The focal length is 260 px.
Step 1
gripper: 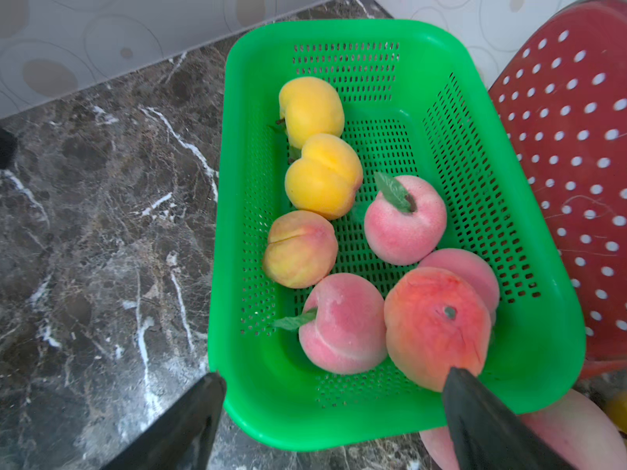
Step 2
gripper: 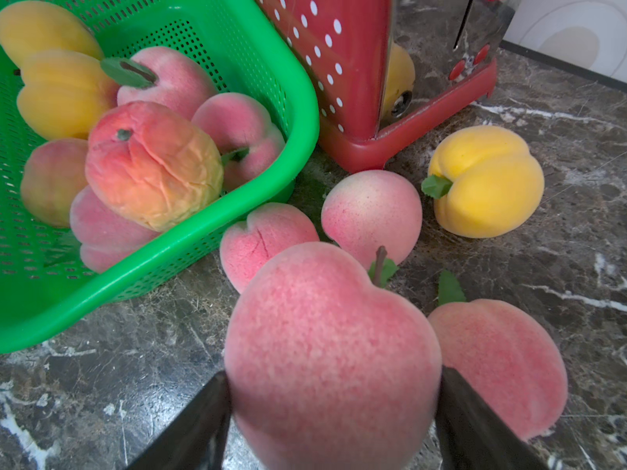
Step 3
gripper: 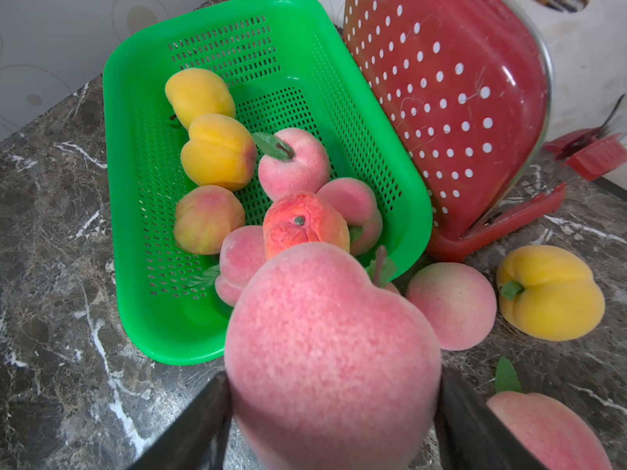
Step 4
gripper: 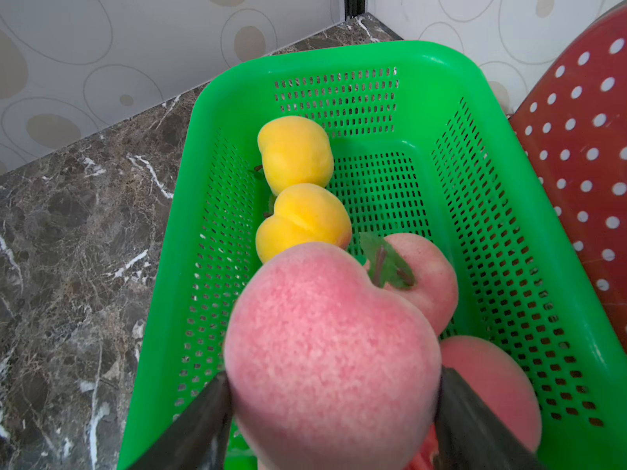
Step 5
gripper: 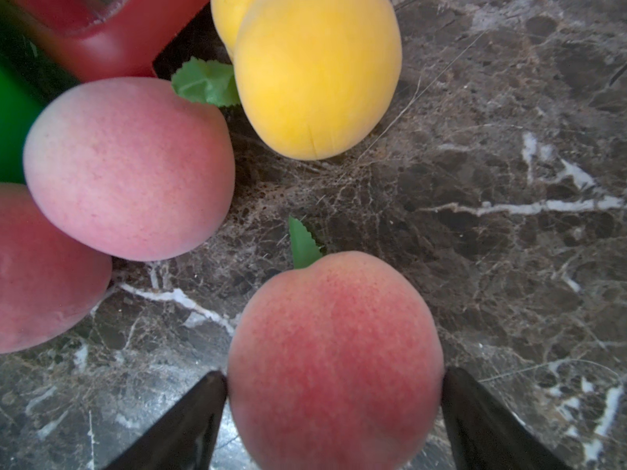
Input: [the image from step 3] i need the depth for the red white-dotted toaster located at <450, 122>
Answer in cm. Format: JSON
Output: {"estimate_cm": 18.5}
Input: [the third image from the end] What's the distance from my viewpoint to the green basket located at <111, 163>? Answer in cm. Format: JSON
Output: {"estimate_cm": 26.6}
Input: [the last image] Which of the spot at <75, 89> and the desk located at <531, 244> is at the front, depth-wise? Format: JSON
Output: {"estimate": "spot at <75, 89>"}
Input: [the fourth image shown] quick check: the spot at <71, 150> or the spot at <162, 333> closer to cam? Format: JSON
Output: {"estimate": "spot at <162, 333>"}
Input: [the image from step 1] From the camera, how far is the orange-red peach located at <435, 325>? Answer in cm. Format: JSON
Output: {"estimate_cm": 15.4}
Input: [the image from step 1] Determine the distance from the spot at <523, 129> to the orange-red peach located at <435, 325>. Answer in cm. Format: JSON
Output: {"estimate_cm": 19.0}
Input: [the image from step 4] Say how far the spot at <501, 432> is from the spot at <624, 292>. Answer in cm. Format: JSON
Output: {"estimate_cm": 13.6}
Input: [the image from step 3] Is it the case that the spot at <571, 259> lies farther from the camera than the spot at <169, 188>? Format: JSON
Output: {"estimate": false}
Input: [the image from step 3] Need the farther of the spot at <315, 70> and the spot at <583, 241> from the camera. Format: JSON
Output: {"estimate": "spot at <315, 70>"}
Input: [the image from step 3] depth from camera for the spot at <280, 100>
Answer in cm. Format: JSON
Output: {"estimate_cm": 40.1}
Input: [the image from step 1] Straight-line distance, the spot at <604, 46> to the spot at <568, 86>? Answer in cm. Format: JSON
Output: {"estimate_cm": 2.6}
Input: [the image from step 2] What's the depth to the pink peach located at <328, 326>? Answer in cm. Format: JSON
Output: {"estimate_cm": 7.6}
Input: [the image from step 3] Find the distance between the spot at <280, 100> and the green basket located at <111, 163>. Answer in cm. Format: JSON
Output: {"estimate_cm": 23.3}
